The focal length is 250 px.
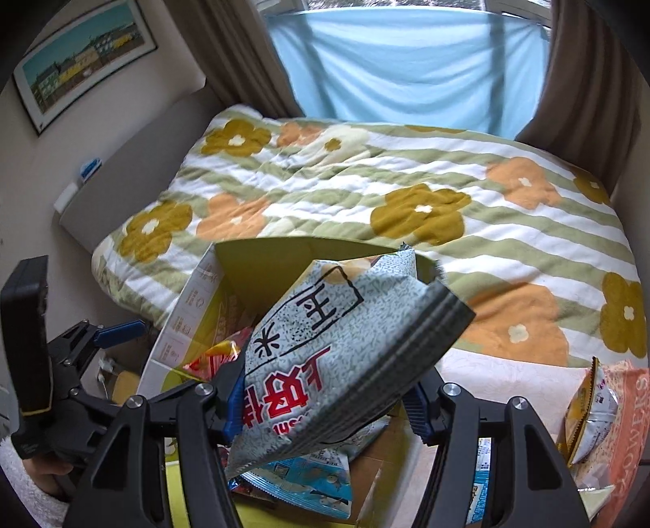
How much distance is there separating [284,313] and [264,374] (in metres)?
0.026

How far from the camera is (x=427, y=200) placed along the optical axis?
2.042ft

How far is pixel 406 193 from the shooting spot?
660 mm

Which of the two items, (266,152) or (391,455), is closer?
(391,455)

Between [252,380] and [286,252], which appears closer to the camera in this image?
[252,380]

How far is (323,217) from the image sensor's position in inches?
26.90

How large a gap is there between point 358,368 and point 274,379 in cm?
3.5

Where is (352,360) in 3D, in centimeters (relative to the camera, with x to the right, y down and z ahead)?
(0.8, 2.4, 7.0)

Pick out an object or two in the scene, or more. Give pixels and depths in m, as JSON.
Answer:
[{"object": "box", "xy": [260, 259], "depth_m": 0.260}, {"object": "grey speckled snack bag", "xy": [345, 345], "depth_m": 0.075}]

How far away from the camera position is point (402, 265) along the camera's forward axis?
8.4 cm

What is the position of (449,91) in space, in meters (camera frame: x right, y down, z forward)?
(0.590, -0.867, 0.810)

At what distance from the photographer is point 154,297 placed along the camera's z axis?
24.43 inches

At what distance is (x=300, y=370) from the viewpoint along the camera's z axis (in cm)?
8.2

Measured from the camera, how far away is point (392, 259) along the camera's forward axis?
0.088m

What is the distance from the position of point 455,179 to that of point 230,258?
0.683 meters

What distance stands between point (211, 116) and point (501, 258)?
139.3cm

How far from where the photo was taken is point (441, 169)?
0.675 metres

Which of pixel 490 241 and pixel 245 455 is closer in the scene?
pixel 245 455
